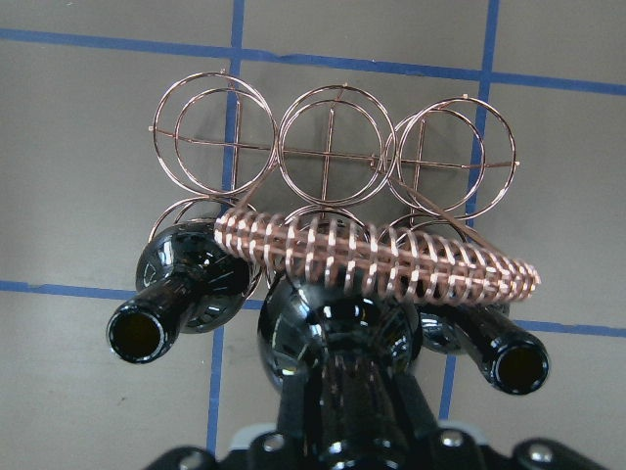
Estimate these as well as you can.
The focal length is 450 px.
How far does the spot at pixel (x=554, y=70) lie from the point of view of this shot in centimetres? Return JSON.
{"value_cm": 42.9}
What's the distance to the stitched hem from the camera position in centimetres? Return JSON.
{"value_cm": null}
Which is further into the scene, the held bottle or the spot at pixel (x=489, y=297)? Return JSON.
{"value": "held bottle"}
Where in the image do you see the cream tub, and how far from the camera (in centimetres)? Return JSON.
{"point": null, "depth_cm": null}
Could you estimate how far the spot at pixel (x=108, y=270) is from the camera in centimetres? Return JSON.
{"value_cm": 44.6}
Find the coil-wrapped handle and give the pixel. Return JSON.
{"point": [372, 255]}
